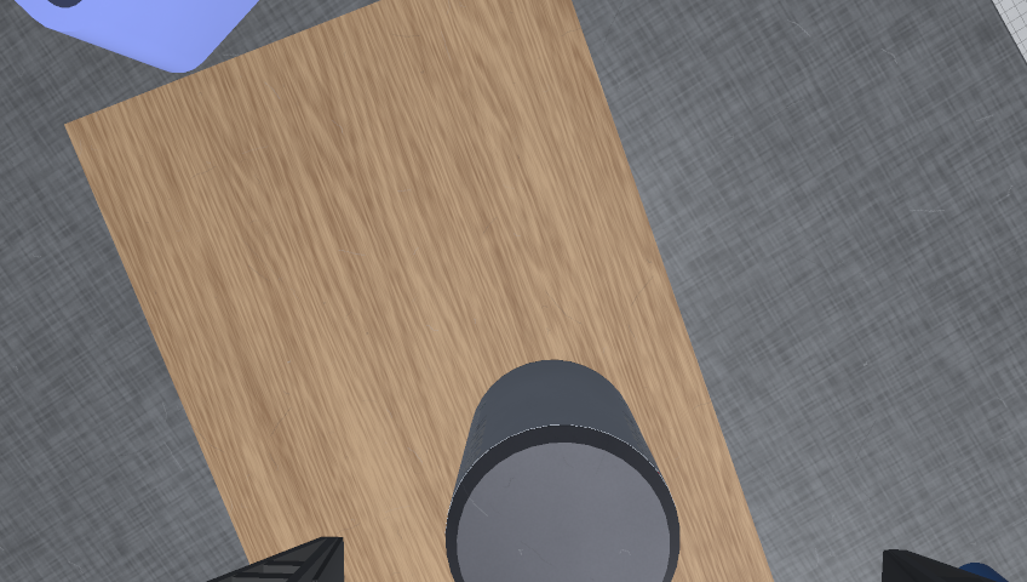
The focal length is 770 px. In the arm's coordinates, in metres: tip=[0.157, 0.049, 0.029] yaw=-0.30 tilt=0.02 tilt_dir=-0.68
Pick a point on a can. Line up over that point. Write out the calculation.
Can: at (558, 486)
Going straight down, the gripper lands at: (581, 445)
Offset right in the picture: about -0.007 m
Offset up in the picture: about -0.014 m
Picture right, in the arm's axes = (cos(yaw), sin(yaw)) = (cos(-0.30), sin(-0.30)) = (0.955, -0.296)
Picture up, in the arm's axes = (-sin(yaw), cos(yaw)) = (0.296, 0.955)
Move = offset right * picture right + offset up * picture up = -0.007 * (0.955, -0.296) + (-0.014) * (0.296, 0.955) = (-0.011, -0.011) m
Goal = tip + move = (0.157, 0.049) + (-0.011, -0.011) = (0.146, 0.038) m
Length of the move = sqrt((-0.011)^2 + (-0.011)^2) = 0.016 m
Lined up to begin with (within 0.02 m)? 0.016 < 0.02, so yes
